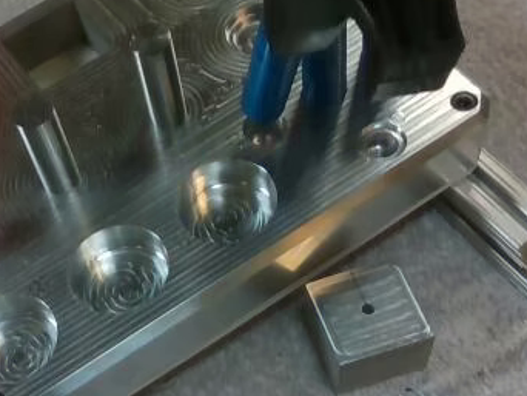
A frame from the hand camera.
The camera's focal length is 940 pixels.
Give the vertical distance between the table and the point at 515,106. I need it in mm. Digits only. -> 0
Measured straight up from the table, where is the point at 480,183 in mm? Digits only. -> 20
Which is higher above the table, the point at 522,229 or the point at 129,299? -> point at 129,299
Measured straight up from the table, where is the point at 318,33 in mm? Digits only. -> 147
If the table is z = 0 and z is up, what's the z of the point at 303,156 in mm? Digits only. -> 57
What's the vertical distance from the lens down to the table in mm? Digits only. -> 366
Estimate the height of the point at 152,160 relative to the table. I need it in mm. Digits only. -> 57
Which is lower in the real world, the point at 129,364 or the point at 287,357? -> point at 287,357
